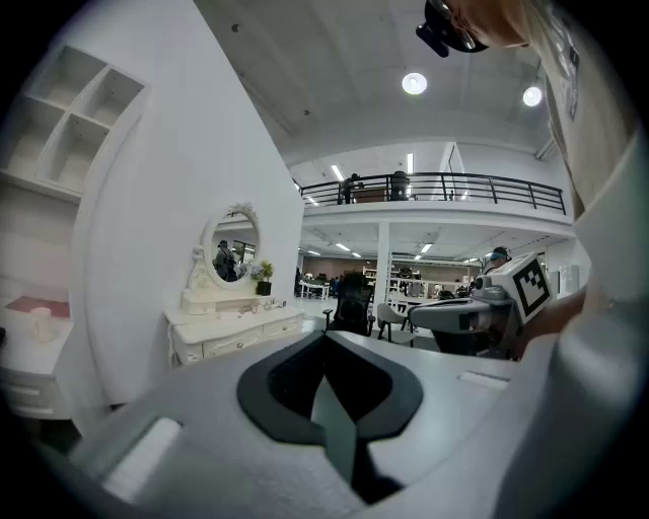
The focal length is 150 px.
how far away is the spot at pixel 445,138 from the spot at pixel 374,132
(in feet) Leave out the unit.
6.6
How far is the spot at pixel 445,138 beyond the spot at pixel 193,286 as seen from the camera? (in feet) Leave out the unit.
6.8
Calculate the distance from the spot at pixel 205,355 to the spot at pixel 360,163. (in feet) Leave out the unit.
21.0
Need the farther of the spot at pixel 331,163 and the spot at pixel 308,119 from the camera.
spot at pixel 331,163
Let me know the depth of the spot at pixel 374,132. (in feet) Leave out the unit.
11.5
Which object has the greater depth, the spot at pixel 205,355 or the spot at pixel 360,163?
spot at pixel 360,163
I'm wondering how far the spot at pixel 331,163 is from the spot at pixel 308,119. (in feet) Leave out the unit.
6.4
